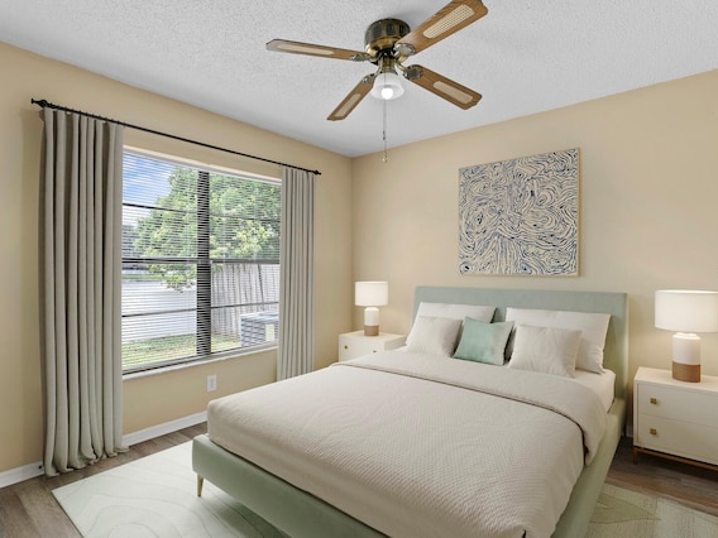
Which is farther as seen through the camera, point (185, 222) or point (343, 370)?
point (185, 222)

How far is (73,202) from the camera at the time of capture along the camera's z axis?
2.54 meters

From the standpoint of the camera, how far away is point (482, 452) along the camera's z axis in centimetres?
156

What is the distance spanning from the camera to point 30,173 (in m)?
2.49

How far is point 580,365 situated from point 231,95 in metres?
3.31

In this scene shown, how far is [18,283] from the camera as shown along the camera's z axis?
245 centimetres

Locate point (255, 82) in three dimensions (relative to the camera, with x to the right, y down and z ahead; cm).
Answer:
(-75, -135, 285)

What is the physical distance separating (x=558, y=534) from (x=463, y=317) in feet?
6.79

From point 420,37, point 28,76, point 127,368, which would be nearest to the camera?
point 420,37

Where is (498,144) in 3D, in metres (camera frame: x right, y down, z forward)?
(1.28, -1.15, 3.59)

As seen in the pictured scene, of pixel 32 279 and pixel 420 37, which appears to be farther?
pixel 32 279

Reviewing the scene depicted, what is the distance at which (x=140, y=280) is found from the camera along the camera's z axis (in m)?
3.07

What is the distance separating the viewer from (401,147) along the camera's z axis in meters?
4.30

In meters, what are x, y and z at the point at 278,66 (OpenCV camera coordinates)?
(-0.53, -1.35, 2.60)

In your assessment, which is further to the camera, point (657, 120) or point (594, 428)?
point (657, 120)

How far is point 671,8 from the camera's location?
198cm

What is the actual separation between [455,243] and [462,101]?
177cm

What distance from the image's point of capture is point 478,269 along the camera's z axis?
369cm

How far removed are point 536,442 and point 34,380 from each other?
294cm

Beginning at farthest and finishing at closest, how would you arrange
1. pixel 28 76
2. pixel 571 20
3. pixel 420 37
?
pixel 28 76
pixel 571 20
pixel 420 37

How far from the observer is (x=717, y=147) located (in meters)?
2.63

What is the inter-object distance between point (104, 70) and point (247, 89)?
94 cm

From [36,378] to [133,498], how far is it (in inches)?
39.9
